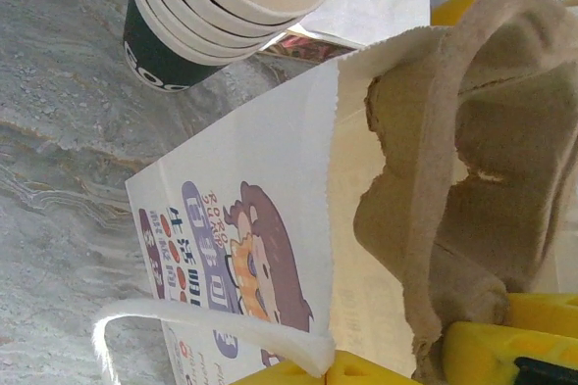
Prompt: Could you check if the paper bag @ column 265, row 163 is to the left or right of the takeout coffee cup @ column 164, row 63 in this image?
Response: right

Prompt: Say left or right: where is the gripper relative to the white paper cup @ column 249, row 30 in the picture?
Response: right

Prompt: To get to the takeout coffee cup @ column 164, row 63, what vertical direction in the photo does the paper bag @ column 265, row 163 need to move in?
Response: up

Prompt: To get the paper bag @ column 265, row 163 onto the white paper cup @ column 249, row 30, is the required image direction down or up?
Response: up

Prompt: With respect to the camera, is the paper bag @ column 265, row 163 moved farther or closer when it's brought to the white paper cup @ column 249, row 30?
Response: farther

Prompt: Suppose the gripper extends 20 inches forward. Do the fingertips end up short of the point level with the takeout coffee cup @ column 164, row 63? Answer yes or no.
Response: no

